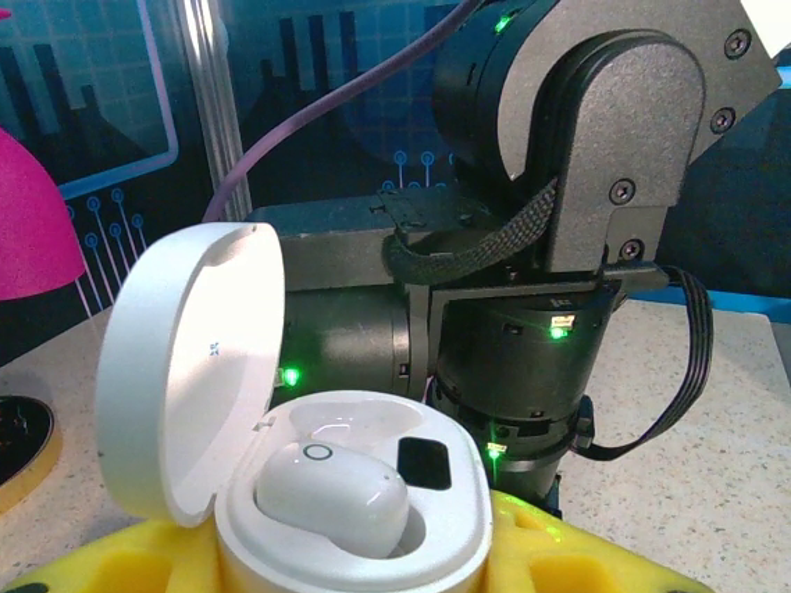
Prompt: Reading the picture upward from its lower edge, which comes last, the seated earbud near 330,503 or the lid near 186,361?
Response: the lid

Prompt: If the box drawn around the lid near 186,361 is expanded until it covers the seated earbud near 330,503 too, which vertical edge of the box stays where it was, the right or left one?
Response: left

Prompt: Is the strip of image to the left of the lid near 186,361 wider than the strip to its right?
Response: no

